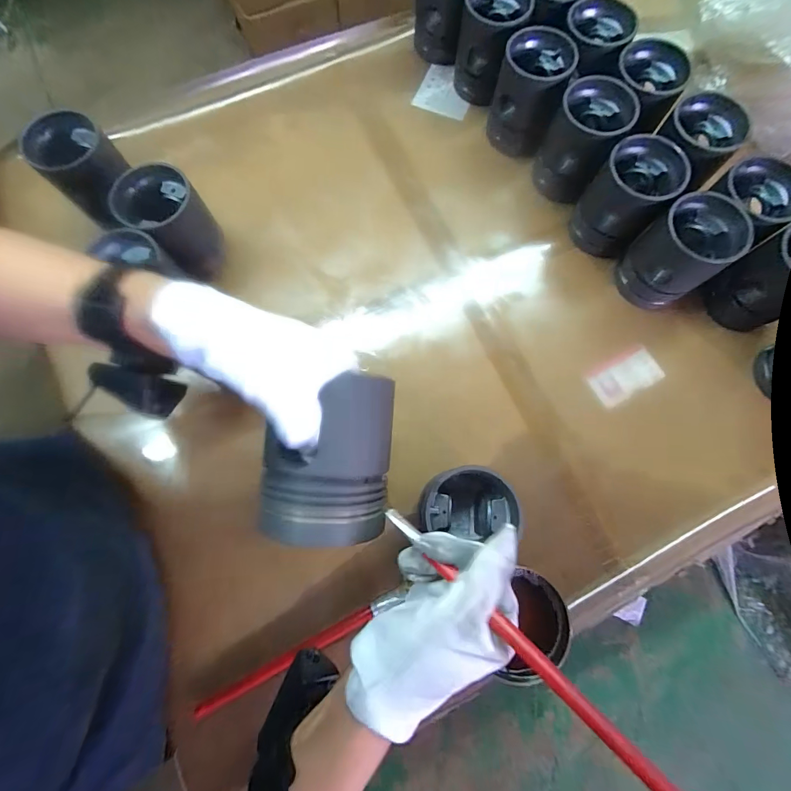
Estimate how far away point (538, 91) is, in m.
0.492
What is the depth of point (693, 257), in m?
0.427
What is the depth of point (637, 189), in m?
0.450
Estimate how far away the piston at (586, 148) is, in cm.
51.8
